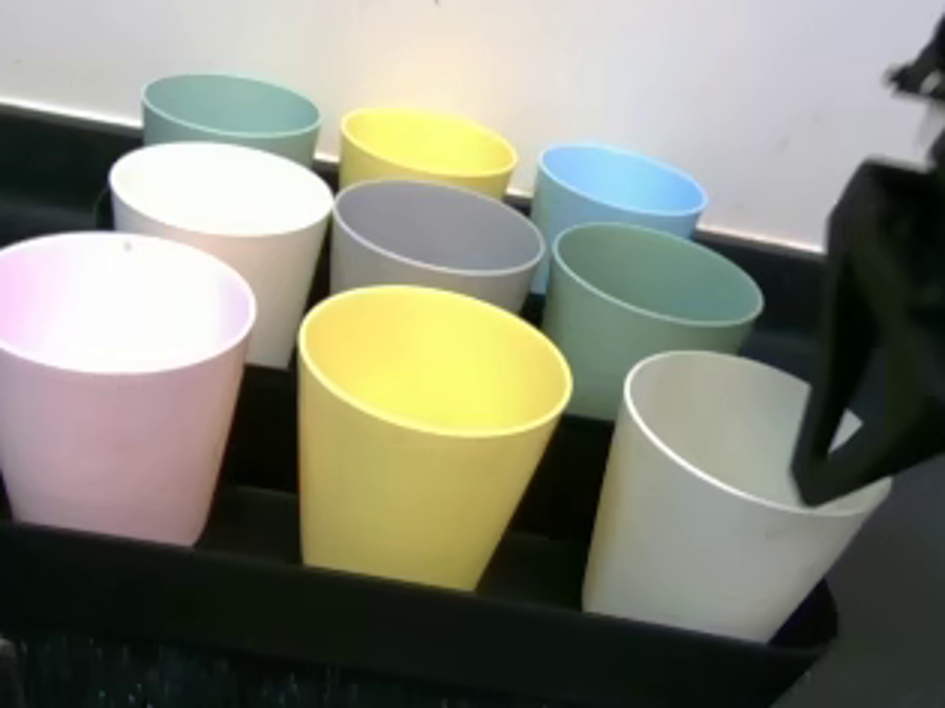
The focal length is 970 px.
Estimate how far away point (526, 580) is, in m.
0.33
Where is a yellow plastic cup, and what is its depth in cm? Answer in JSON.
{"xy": [436, 379], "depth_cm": 31.1}
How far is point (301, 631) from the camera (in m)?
0.28
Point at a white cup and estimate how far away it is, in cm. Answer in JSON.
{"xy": [715, 547], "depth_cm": 25.2}
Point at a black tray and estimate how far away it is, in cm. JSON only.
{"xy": [223, 592], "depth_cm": 26.5}
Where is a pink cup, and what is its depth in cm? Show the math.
Position in the image: (109, 313)
Edge pixels: (73, 525), (117, 235)
Size in pixels = sqrt((117 - 73)^2 + (525 - 235)^2) = 293 px
Physical size: about 8.8 cm
Depth = focal length * physical size / size in pixels = 970 * 8.8 / 293 = 29.1 cm
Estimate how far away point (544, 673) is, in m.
0.29
